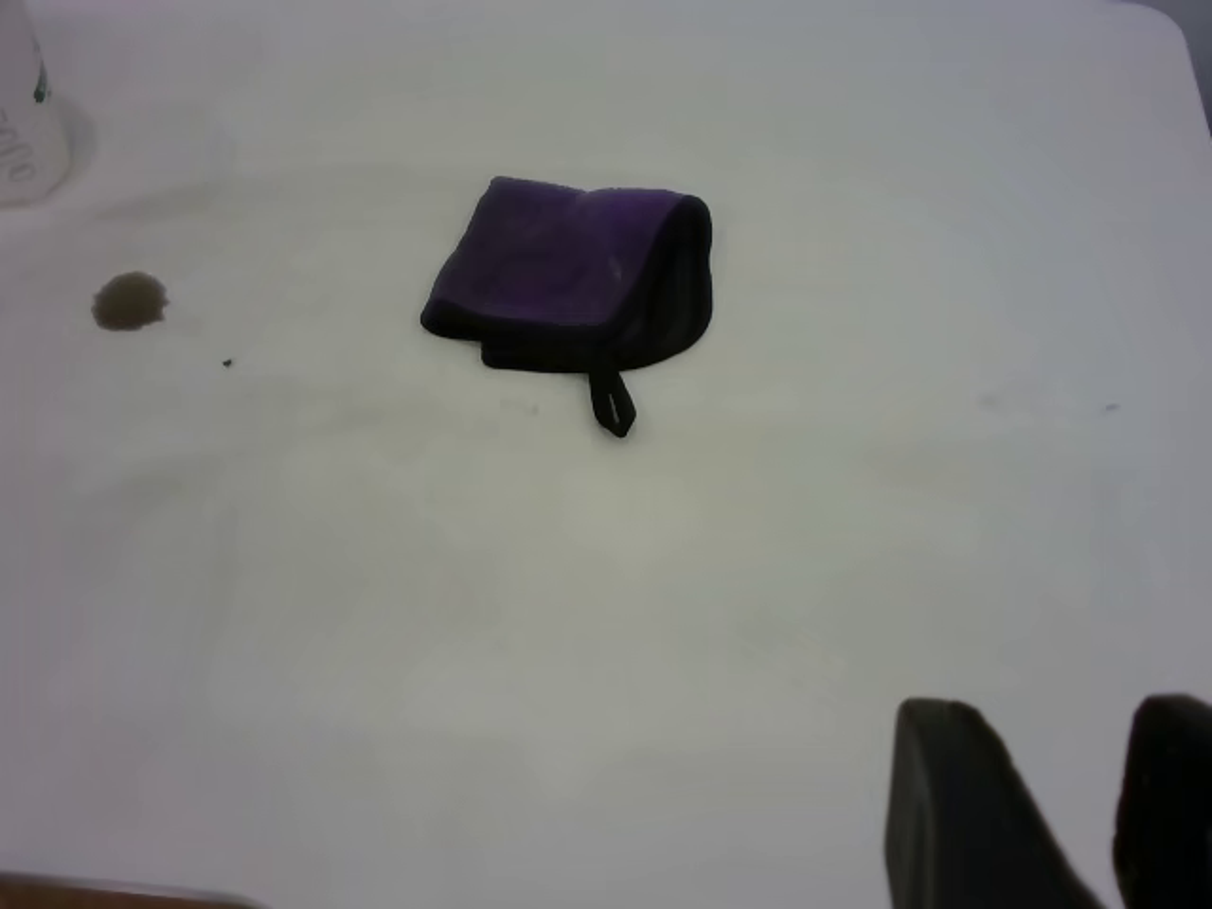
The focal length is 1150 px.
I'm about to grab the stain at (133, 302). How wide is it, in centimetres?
Roughly 3.6 centimetres.
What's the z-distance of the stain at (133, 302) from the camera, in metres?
Roughly 0.585 metres.
